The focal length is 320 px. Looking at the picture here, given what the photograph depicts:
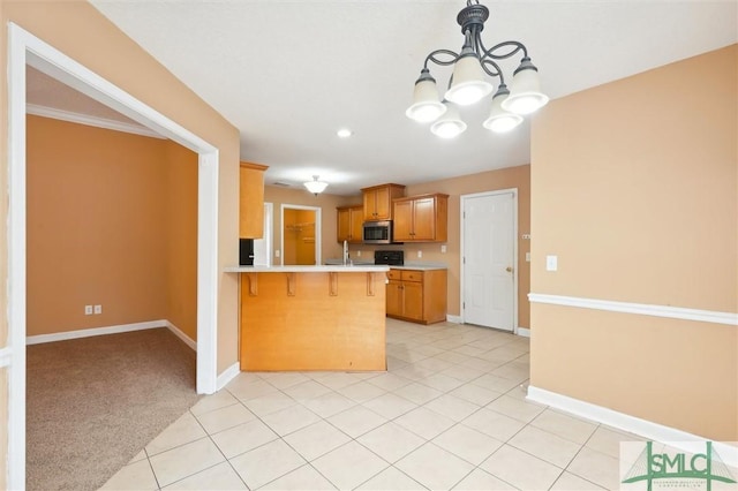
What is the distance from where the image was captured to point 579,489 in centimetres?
165

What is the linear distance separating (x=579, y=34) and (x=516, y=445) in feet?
8.13

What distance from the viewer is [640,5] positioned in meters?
1.57

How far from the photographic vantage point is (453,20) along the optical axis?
165 centimetres

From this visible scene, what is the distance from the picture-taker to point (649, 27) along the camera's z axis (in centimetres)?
173

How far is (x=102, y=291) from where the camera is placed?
4.26m

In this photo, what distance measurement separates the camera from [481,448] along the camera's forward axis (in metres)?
2.00

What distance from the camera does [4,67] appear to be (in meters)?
1.12

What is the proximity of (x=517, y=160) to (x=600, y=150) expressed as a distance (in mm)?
2181

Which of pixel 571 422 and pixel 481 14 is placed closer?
pixel 481 14

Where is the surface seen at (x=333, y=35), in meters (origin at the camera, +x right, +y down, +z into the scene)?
(-0.20, -1.18, 1.78)

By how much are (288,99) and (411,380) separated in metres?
2.72

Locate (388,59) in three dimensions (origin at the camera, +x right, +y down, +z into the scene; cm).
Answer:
(12, -118, 202)

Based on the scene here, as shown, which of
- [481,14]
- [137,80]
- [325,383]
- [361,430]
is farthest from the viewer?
[325,383]

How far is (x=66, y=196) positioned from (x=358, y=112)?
12.8 ft

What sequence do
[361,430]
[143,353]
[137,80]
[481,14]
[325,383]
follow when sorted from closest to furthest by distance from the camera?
[481,14]
[137,80]
[361,430]
[325,383]
[143,353]

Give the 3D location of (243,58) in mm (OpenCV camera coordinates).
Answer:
(-790, -1183, 2014)

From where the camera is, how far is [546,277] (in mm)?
2592

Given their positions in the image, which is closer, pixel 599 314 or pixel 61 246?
pixel 599 314

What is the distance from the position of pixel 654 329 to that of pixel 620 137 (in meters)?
1.33

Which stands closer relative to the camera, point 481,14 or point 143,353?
point 481,14

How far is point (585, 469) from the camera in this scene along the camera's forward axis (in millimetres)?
1809

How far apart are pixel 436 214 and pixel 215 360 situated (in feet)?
12.8
